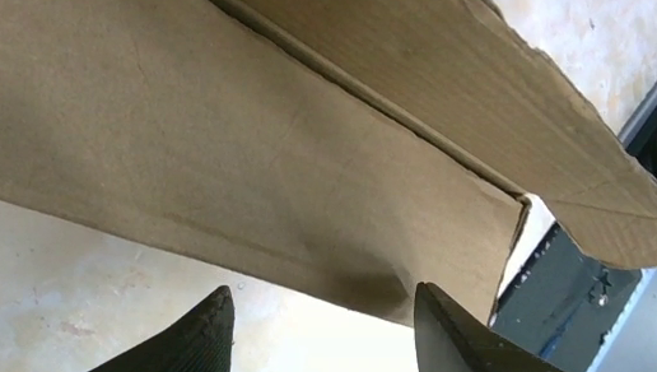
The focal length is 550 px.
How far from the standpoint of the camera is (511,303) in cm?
33.6

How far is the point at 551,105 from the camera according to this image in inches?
4.37

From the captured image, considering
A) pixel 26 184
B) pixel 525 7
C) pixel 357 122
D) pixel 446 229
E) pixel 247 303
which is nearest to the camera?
pixel 26 184

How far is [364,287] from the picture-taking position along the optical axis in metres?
0.14

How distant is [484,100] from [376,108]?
0.03 meters

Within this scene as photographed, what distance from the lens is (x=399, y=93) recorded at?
0.13 meters

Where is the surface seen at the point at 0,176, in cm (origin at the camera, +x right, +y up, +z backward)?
(-5.4, 0.2, -9.1)

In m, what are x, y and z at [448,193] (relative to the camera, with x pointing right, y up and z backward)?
(0.034, -0.002, -0.157)

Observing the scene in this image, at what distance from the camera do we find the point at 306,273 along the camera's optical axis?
13.1 cm

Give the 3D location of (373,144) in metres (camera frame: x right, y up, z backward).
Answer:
(0.011, 0.010, -0.139)

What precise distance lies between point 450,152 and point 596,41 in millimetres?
271

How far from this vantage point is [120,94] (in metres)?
0.10

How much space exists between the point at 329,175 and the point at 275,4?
4.1cm

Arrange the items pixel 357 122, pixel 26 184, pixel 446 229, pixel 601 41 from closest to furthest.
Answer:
pixel 26 184, pixel 357 122, pixel 446 229, pixel 601 41

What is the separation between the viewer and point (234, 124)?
0.383 feet

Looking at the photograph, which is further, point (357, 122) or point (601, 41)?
point (601, 41)

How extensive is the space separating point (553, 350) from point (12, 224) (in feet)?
1.08

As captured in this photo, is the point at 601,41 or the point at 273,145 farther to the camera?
the point at 601,41

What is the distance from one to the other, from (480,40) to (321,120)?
43 mm

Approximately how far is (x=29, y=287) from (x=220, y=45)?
116 mm

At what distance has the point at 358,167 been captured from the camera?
137 mm

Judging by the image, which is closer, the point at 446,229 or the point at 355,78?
the point at 355,78

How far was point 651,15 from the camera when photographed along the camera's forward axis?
16.17 inches
